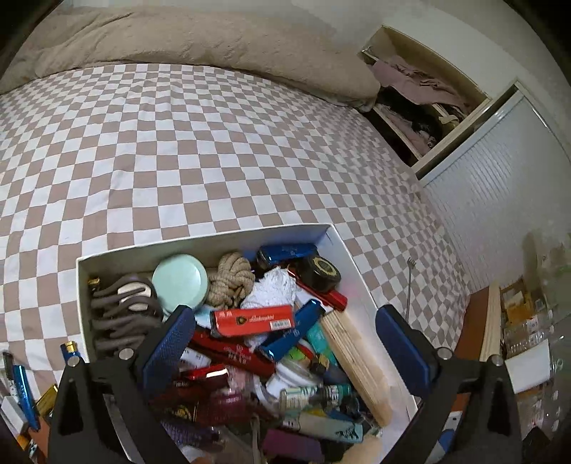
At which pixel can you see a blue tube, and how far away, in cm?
(293,332), 18.5 cm

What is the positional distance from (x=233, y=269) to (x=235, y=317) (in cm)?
4.9

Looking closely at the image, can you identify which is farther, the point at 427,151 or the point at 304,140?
the point at 427,151

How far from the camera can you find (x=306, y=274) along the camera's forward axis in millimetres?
231

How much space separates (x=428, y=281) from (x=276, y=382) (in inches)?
20.99

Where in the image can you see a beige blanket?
(200, 39)

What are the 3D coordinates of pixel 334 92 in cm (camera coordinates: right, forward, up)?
(22.9, 79.4, 68.6)

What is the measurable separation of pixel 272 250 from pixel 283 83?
81.4 centimetres

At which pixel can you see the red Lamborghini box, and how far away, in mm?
[253, 319], 167 mm

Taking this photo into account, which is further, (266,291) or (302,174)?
(302,174)

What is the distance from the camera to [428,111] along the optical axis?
0.787 metres

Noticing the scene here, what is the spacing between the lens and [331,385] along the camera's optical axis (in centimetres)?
17.7

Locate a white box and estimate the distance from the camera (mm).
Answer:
(200, 238), 168 mm

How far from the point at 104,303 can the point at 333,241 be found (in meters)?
0.238

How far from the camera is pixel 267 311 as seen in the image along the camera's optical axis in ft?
0.577

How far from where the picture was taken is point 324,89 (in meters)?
0.771

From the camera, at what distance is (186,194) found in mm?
307

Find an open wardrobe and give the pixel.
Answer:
(421, 106)

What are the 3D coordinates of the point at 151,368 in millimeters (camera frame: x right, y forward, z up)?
(-50, 62, -46)

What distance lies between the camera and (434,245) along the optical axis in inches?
25.13

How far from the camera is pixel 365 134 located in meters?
0.840
